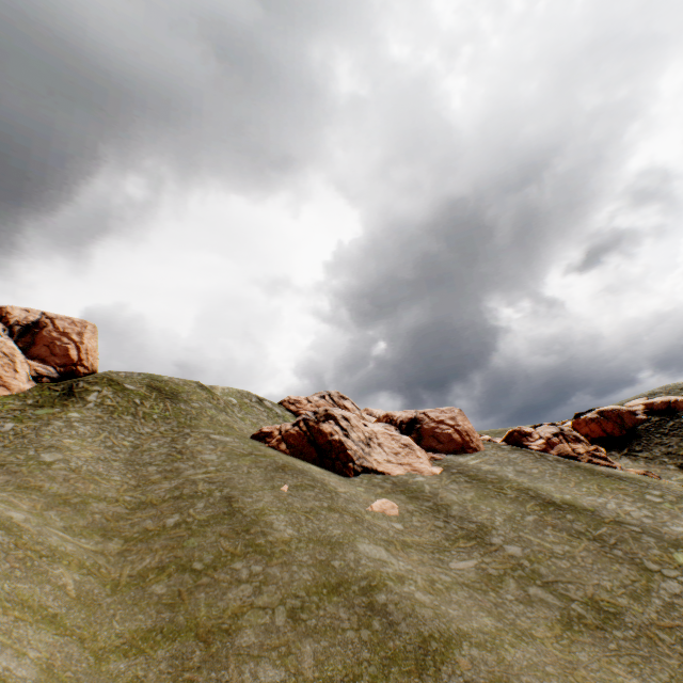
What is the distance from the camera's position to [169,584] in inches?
547

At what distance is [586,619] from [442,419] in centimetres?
2571

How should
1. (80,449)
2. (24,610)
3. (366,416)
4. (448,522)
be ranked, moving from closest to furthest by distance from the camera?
(24,610) → (448,522) → (80,449) → (366,416)

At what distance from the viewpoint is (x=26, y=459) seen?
71.1ft

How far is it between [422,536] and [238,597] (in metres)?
11.7

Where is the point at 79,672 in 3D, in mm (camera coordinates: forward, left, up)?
(9672, 7420, -9385)

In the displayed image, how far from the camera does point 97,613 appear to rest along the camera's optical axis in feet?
39.3

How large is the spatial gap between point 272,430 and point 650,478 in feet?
115

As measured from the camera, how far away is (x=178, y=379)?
47.2m

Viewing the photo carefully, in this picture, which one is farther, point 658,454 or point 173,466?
point 658,454

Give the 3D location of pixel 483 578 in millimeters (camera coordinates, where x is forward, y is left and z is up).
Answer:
(17156, -7157, -11929)

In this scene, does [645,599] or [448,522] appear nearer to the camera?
[645,599]

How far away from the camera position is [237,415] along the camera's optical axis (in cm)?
4525

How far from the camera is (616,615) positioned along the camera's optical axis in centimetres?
1494

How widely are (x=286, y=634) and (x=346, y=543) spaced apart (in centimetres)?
577

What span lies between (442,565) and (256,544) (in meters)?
9.70

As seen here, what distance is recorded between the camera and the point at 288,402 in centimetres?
5791

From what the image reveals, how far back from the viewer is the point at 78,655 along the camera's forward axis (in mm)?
10148

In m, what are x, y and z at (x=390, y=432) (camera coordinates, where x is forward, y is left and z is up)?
(37.00, -5.26, -9.89)

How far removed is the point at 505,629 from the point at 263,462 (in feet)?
62.3

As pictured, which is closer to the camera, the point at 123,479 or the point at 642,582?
the point at 642,582

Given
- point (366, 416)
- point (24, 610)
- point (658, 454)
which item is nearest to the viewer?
point (24, 610)

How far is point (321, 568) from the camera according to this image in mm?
15352
